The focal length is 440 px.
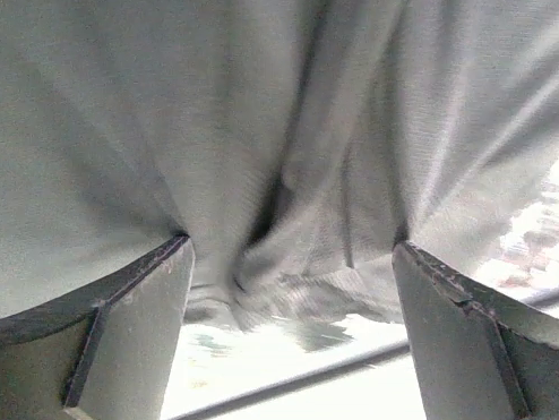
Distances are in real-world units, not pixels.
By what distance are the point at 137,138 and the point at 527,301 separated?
9.26 inches

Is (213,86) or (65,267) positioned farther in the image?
(65,267)

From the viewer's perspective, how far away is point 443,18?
0.361 ft

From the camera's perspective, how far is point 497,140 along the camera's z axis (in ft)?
0.48

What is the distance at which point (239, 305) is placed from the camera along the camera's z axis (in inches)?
7.52

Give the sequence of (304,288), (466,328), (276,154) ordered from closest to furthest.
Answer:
1. (466,328)
2. (276,154)
3. (304,288)

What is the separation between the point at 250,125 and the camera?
0.12 meters

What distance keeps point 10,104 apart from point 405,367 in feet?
0.85

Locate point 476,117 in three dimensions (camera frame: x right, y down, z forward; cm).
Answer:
(6.3, -3.0, 13.7)

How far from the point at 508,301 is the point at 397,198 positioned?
66 mm

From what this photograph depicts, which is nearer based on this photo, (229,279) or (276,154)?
(276,154)

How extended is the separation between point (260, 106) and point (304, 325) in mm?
128

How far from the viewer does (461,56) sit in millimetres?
120

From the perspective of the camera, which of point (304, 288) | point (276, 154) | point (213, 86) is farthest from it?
point (304, 288)

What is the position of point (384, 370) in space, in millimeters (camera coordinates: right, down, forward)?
(66, 101, 279)

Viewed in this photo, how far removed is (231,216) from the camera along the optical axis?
14.9 cm

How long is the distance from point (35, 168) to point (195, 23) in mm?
61

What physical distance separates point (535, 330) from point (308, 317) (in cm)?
13.6

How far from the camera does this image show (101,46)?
102mm

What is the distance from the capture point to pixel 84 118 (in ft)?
0.38

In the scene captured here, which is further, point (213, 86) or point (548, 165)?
point (548, 165)

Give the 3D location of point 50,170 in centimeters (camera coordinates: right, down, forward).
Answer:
(-6.4, -1.1, 12.5)

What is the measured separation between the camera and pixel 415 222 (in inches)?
6.43
